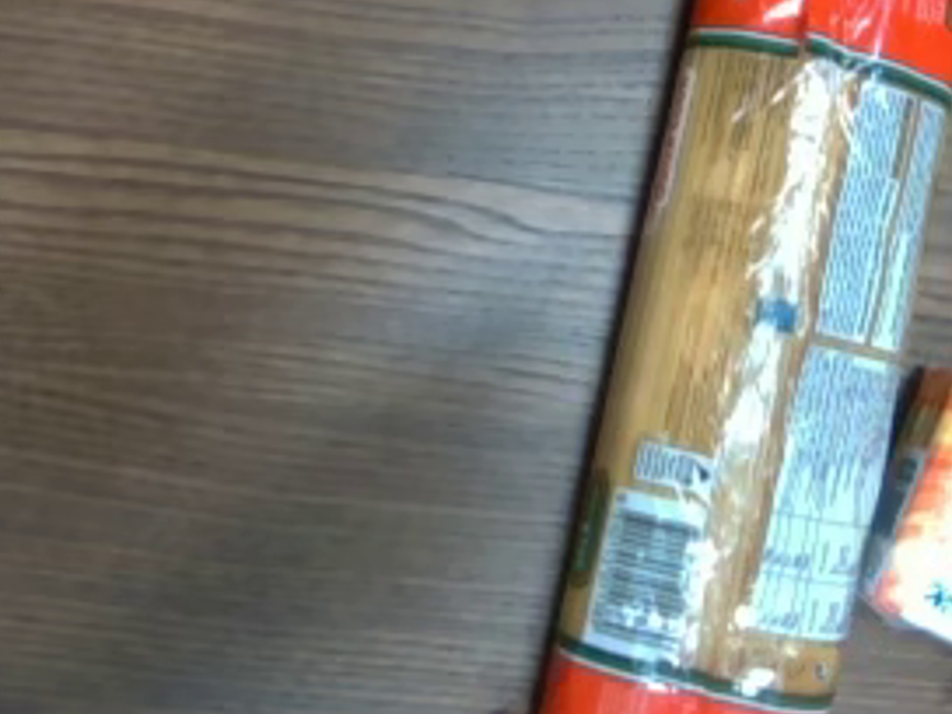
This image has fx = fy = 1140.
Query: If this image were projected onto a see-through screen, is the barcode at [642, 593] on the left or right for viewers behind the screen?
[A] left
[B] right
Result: A
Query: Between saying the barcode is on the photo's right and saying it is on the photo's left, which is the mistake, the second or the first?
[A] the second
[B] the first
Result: A
